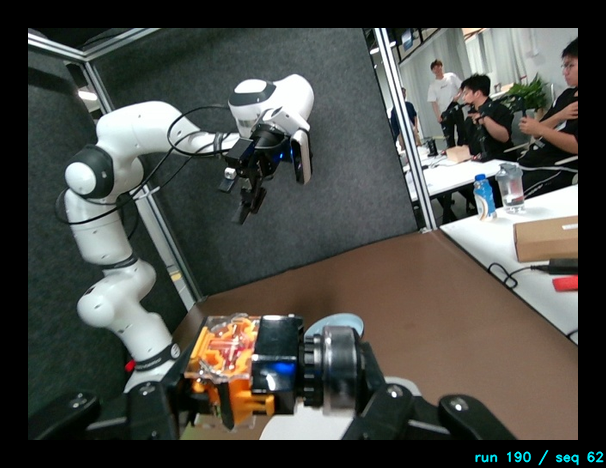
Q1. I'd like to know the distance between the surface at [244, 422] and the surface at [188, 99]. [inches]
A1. It comes to 62.5 inches.

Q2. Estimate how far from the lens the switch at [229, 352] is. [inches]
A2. I'd estimate 5.0 inches.

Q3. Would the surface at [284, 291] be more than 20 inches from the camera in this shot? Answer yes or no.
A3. yes

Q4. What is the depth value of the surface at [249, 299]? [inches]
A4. Maybe 57.0 inches.

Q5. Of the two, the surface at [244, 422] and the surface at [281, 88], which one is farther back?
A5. the surface at [281, 88]

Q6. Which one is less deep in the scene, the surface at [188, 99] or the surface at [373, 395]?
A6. Pretty sure it's the surface at [373, 395].

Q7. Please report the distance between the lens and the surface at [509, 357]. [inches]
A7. Roughly 27.2 inches.

